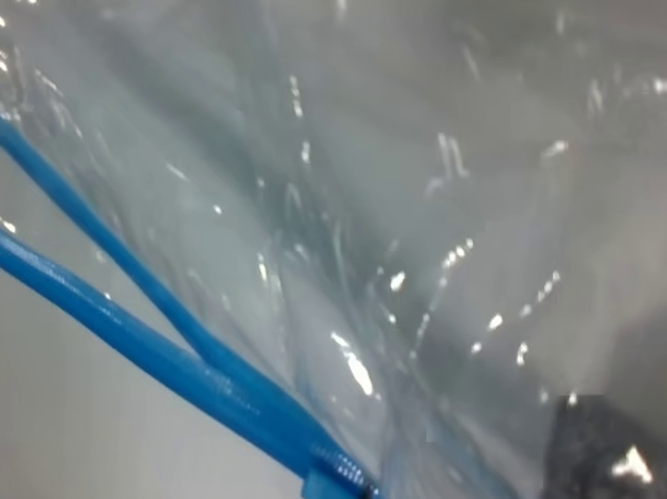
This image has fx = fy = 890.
[INFO] the small blue slider at (334, 496) left/right of gripper: right
[INFO] Camera frame vertical offset sign from the gripper's centerline for the small blue slider at (334, 496): down
[INFO] the small blue slider at (334, 496) forward offset from the fingertips along the approach axis: 0.016 m
